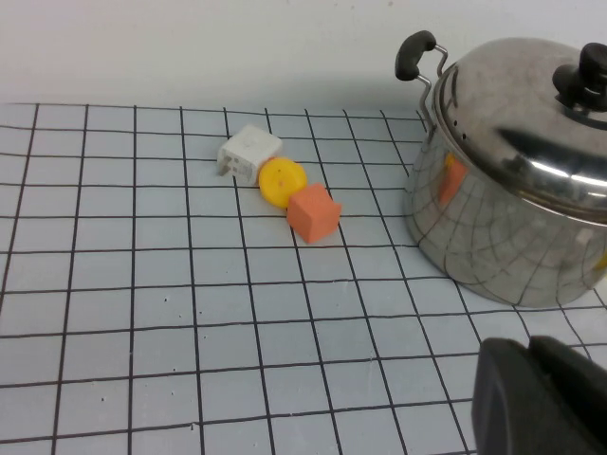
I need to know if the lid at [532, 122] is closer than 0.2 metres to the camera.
no

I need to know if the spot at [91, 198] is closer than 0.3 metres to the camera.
no

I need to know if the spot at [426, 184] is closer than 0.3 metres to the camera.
no

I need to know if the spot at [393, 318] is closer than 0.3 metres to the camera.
no

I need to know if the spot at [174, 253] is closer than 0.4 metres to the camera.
no

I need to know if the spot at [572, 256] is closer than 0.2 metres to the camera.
no

